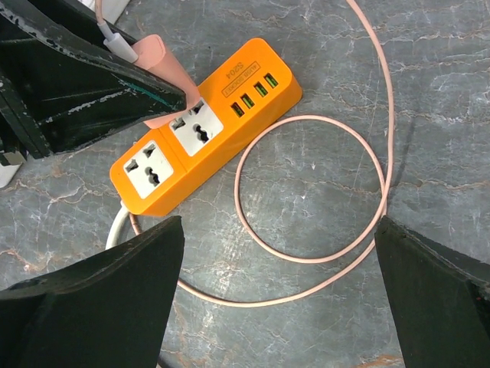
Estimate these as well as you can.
If a caption for this image read 'the orange USB socket near (249, 91) is on the right, the pink charger plug near (157, 60) is on the left', would the caption contain an error? Answer: no
When swapping the orange USB socket near (249, 91) and the pink charger plug near (157, 60), which object travels toward the left of the frame: the pink charger plug near (157, 60) or the orange USB socket near (249, 91)? Answer: the orange USB socket
